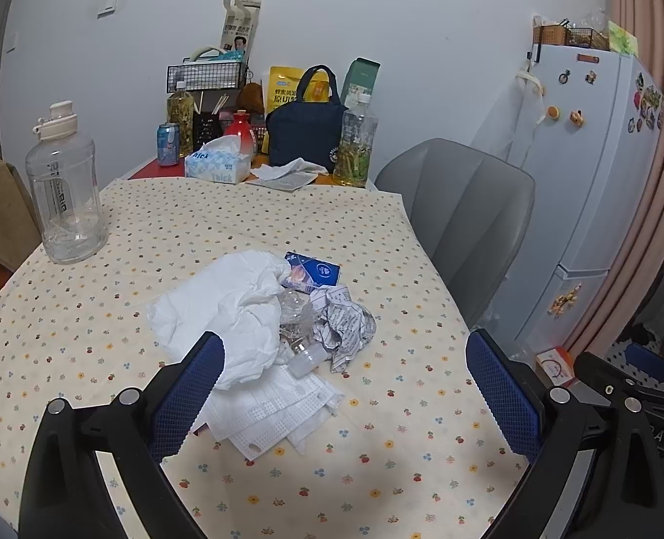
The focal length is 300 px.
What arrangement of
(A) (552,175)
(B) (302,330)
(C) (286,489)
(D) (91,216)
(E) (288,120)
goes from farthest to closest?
(A) (552,175) → (E) (288,120) → (D) (91,216) → (B) (302,330) → (C) (286,489)

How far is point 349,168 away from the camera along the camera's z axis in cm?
70.6

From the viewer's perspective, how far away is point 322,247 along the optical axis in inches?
18.44

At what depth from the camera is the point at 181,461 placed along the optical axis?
177 millimetres

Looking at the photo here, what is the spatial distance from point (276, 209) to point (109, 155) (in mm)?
966

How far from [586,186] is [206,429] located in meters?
1.202

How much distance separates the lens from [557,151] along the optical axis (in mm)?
847

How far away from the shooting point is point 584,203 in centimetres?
76.8

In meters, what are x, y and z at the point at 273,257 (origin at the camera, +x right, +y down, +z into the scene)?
(-0.052, -0.011, 0.265)

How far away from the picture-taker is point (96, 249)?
35.8cm

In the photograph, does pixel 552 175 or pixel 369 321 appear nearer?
pixel 369 321

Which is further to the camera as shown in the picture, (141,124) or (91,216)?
(141,124)

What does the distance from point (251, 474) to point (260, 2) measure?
1.193 meters

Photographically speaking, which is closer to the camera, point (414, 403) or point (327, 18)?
point (414, 403)

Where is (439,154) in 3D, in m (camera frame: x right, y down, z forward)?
(0.316, -0.335, 0.798)

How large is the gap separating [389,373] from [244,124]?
69.7 centimetres

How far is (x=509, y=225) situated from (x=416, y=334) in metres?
0.433

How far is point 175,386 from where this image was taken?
0.076m

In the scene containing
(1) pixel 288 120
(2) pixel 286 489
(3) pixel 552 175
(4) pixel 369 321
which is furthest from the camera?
(3) pixel 552 175

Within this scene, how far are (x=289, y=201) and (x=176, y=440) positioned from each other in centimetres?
55.7

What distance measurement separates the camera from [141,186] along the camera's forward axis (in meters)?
0.573

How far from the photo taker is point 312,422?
0.757ft

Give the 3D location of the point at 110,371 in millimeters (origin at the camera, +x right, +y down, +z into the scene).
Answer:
(-213, 102, 221)
